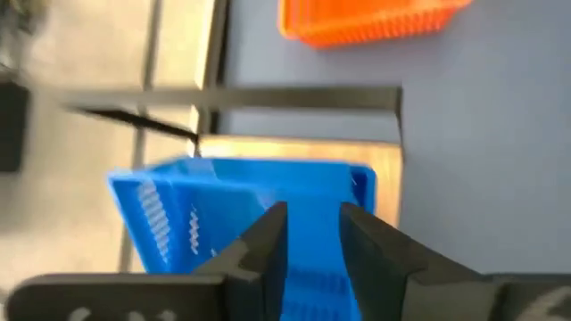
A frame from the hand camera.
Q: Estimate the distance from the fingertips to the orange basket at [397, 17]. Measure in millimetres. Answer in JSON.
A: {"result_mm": 207}
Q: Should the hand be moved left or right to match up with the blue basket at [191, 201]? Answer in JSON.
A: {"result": "left"}
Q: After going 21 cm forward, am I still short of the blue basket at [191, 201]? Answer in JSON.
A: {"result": false}
